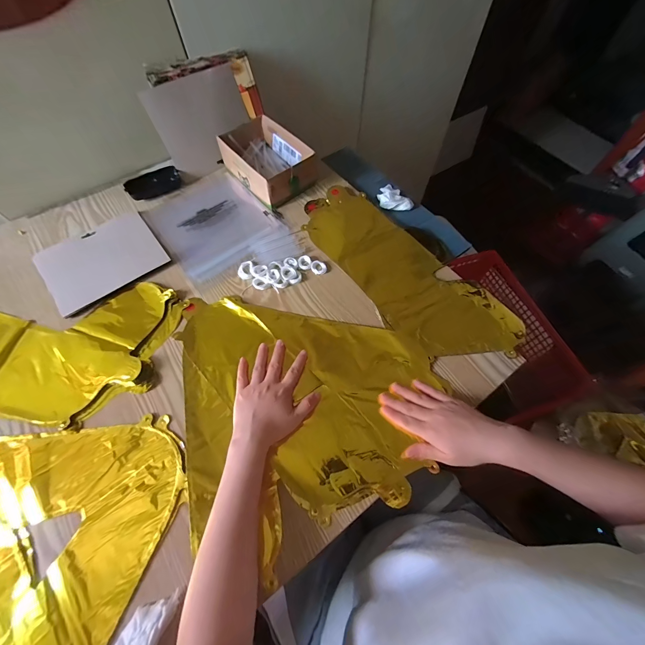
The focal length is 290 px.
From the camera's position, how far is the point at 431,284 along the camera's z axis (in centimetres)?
52.4

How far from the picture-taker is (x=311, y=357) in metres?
0.462

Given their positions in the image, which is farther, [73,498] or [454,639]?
[73,498]

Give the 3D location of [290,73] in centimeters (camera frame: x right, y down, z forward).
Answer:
(-8.5, -65.4, 77.0)

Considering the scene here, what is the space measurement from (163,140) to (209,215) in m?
0.177

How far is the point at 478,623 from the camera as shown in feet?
0.666

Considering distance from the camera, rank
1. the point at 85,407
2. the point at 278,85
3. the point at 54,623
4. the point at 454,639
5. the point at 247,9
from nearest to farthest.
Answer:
the point at 454,639, the point at 54,623, the point at 85,407, the point at 247,9, the point at 278,85

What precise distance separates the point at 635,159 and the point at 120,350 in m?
2.184

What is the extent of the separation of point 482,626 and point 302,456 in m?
0.241

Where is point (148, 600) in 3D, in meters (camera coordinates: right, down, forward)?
(-0.195, 0.313, 0.330)

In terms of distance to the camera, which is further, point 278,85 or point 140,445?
point 278,85

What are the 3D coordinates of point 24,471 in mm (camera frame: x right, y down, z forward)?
(-395, 197, 389)

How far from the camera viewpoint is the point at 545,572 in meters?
0.221

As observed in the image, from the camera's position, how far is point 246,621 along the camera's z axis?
0.285 metres

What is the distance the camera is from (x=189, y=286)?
0.528 m

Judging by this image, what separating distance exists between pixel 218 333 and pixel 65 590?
1.143ft

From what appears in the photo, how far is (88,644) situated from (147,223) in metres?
0.619

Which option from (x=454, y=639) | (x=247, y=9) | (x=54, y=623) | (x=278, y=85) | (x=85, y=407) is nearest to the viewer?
(x=454, y=639)

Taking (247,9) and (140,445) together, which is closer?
(140,445)

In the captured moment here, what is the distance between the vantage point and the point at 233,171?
2.140 feet

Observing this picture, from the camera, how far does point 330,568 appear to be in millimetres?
438

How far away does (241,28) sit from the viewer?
0.682 meters

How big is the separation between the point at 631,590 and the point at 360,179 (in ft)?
2.491
